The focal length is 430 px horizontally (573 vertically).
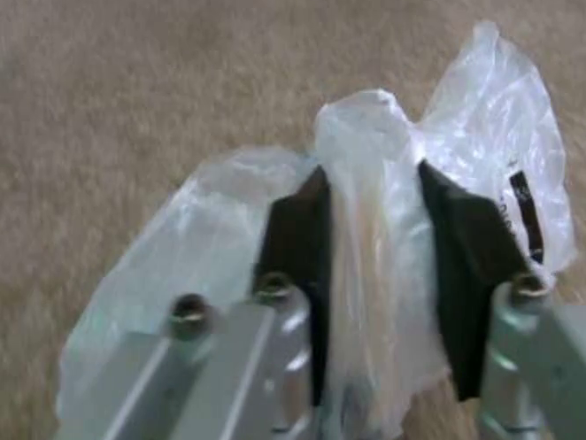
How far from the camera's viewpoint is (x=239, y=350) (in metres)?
0.071

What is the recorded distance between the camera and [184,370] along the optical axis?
7.8 centimetres

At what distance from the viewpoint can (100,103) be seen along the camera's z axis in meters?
0.268

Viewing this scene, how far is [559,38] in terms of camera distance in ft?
0.918

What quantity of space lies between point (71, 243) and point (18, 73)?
0.488ft

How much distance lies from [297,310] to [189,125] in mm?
182

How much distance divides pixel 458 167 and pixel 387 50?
0.166m

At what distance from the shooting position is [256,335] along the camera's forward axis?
0.241ft

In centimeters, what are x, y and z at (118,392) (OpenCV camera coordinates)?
(-2.7, 2.0, 7.0)

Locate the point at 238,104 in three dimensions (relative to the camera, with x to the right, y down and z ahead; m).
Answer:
(-0.031, -0.051, 0.257)

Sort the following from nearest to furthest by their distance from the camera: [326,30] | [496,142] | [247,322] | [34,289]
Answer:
[247,322]
[496,142]
[34,289]
[326,30]

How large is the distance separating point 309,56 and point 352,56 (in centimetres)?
2.9

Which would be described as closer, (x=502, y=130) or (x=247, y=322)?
(x=247, y=322)

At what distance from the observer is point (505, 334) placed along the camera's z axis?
7.8 cm

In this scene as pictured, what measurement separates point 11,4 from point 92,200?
23.8 cm

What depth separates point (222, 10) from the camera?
33.9 cm

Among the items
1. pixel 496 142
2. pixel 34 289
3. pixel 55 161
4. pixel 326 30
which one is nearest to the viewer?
pixel 496 142

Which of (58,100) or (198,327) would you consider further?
(58,100)

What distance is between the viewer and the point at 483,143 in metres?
0.145

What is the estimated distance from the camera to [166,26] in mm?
327

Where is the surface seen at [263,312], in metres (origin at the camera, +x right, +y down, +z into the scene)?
(-0.005, 0.012, 0.078)

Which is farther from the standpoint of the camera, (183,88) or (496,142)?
(183,88)

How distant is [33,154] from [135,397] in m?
0.211
